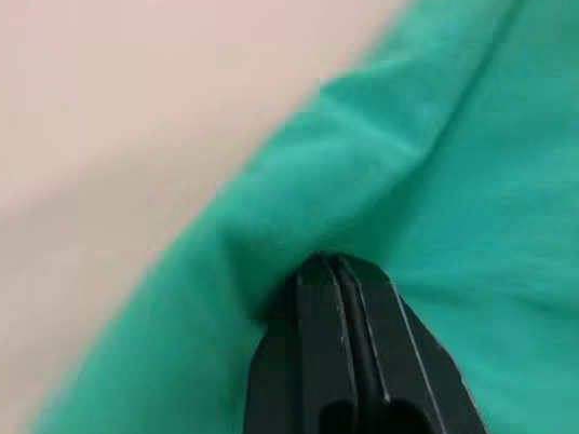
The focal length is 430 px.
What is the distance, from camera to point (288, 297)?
0.07 meters

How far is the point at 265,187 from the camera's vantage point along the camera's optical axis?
7.9cm

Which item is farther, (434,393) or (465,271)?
(465,271)

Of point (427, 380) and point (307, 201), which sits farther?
point (307, 201)

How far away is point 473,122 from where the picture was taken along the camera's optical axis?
0.10 m

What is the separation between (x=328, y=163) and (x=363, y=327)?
0.03m

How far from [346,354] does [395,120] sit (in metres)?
0.06

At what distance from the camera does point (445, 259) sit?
0.297ft

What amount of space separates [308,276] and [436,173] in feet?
0.15

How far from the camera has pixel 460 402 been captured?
0.06 metres

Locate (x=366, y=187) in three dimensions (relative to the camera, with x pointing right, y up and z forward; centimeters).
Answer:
(1.5, 0.6, 8.5)

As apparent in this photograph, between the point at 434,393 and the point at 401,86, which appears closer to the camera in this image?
the point at 434,393

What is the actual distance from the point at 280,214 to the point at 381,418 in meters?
0.04

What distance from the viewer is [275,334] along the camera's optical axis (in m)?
0.07

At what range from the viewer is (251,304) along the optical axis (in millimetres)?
74

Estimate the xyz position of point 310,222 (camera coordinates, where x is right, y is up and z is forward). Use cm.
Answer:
(0.4, -0.1, 7.8)

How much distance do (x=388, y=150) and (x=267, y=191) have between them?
29 millimetres

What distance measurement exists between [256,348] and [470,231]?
0.181ft

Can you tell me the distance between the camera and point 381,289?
0.07 m

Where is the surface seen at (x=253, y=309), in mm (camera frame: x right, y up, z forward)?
(-6, -16, 74)

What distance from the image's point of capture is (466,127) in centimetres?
10.0
